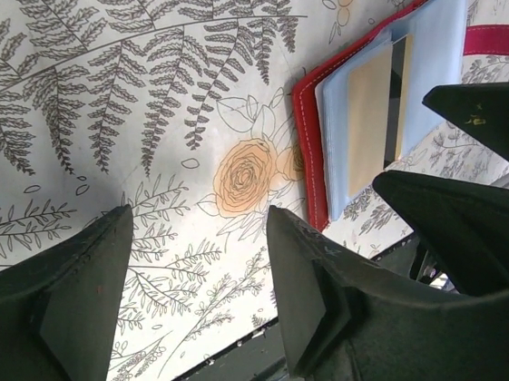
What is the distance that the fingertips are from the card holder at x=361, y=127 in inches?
4.6 in
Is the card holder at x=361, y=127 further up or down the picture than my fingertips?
up
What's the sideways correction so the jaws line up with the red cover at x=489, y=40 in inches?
right by 7.5 in
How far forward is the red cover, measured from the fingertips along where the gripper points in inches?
5.9 in
